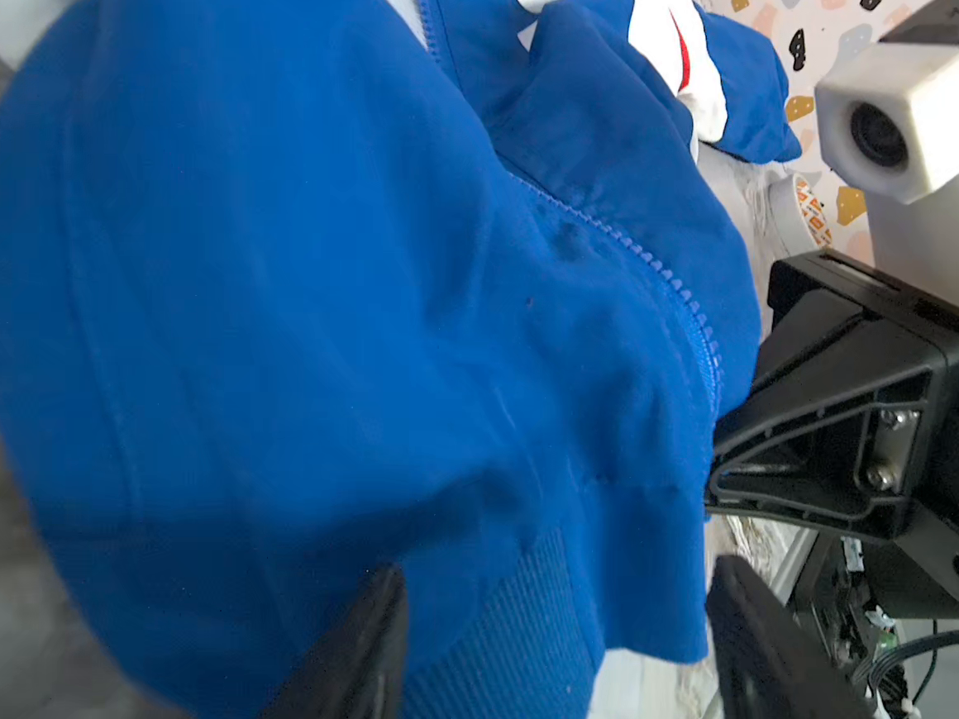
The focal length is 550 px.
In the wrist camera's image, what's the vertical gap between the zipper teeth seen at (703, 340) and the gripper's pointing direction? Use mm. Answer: up: 10
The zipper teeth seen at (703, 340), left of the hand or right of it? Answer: right
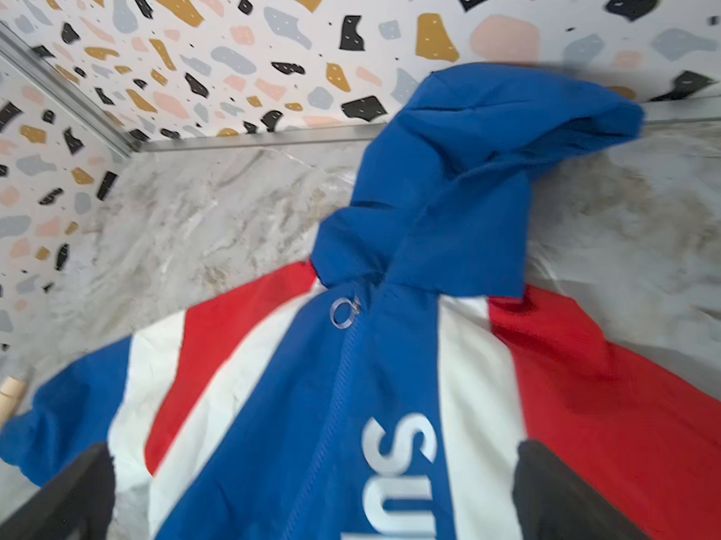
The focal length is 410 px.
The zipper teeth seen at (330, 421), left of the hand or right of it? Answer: right
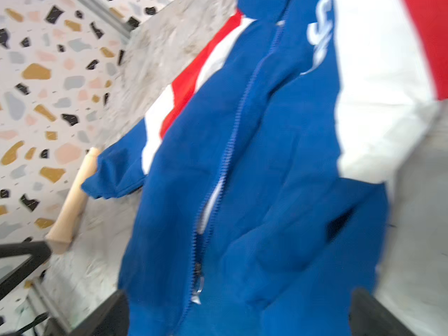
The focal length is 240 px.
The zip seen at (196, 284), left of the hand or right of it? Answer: left
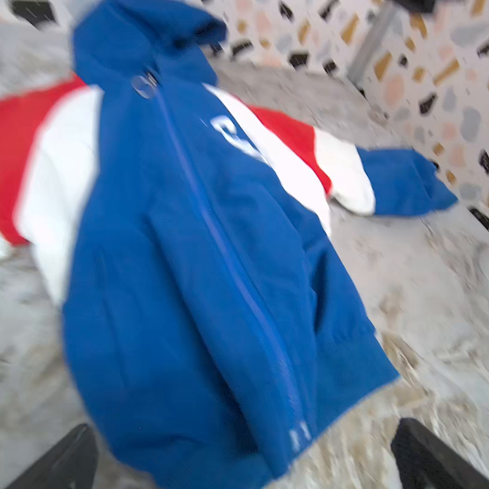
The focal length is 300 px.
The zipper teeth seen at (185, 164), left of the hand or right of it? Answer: left
